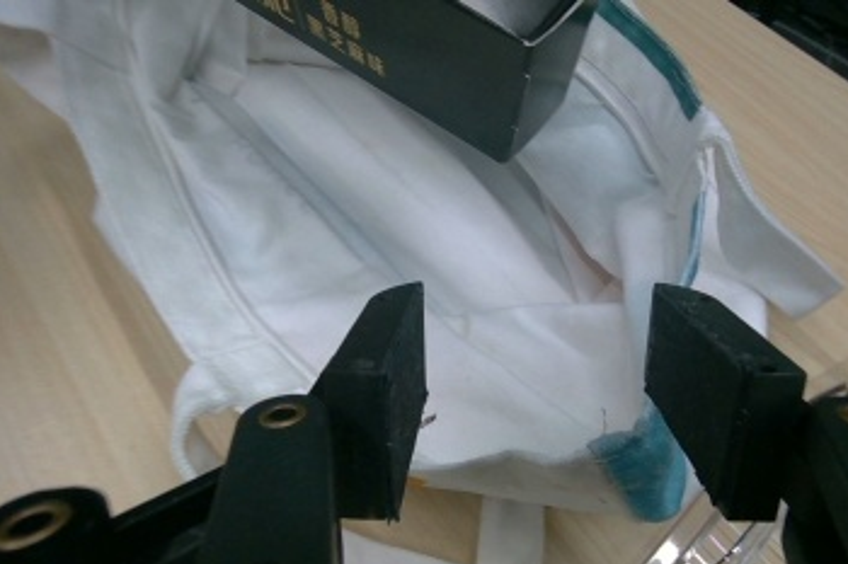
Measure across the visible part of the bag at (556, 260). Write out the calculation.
True size ≈ 24.9 cm
Edges: (124, 260), (817, 260)
Apparent size = 817 − 124 = 693 px
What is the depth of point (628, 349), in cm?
18.0
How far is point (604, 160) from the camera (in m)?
0.23
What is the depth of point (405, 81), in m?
0.17
